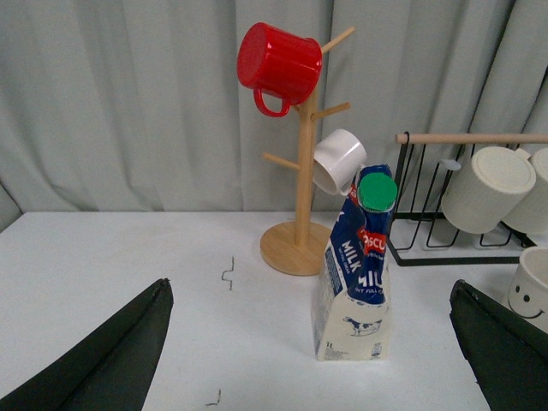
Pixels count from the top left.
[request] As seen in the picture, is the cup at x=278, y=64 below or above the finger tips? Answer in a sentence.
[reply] The cup at x=278, y=64 appears above the finger tips in the picture.
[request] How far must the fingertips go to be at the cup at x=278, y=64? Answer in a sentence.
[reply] Measured from the fingertips, the cup at x=278, y=64 is 293 mm away.
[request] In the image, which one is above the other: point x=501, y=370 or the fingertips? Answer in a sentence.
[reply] In the image, the fingertips are above point x=501, y=370.
